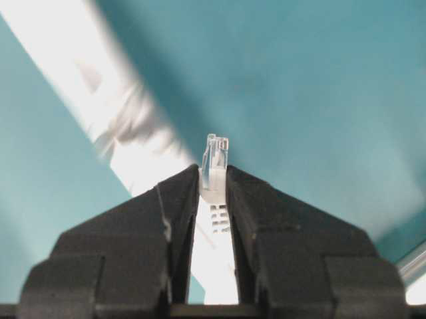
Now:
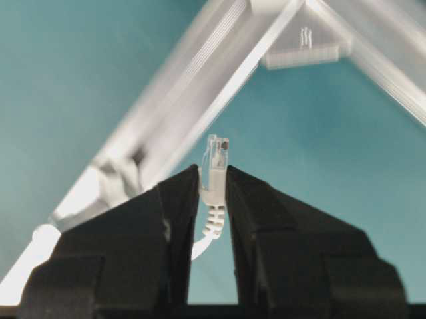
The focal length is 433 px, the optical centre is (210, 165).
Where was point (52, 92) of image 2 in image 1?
out of view
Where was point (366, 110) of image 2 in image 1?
out of view
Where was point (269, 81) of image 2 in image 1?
out of view
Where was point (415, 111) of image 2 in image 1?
out of view
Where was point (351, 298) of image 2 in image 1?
on the gripper
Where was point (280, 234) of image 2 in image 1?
on the gripper
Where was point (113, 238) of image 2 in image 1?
on the gripper
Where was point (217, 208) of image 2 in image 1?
moved
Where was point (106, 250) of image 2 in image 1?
on the gripper
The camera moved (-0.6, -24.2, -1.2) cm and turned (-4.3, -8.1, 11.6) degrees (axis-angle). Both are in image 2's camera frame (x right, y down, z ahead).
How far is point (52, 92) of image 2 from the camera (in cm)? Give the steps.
Same point in image 1: out of view, so can't triangulate
Estimated depth ≈ 23.5 cm
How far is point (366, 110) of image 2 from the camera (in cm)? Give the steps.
Same point in image 1: out of view, so can't triangulate
Estimated depth ≈ 22.3 cm
